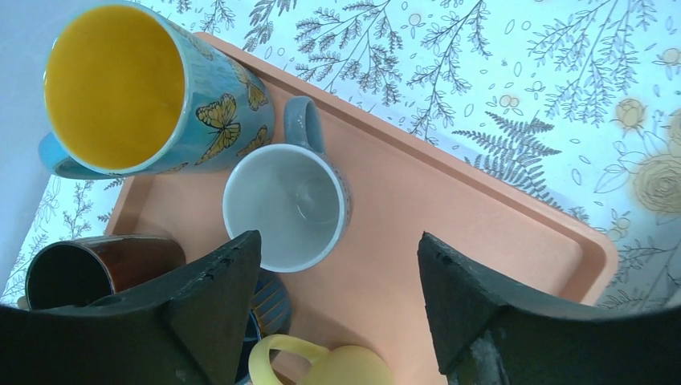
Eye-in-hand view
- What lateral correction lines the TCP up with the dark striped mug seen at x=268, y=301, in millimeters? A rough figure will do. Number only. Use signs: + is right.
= -49
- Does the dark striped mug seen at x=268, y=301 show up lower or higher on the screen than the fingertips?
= lower
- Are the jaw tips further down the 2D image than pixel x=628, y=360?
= no
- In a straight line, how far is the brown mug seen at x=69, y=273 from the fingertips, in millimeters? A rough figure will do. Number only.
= 200
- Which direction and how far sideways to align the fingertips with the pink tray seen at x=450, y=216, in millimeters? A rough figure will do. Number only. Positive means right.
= 82
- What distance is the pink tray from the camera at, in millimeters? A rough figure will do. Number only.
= 254
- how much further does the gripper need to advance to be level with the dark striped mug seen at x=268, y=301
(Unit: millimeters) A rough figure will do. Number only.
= 16
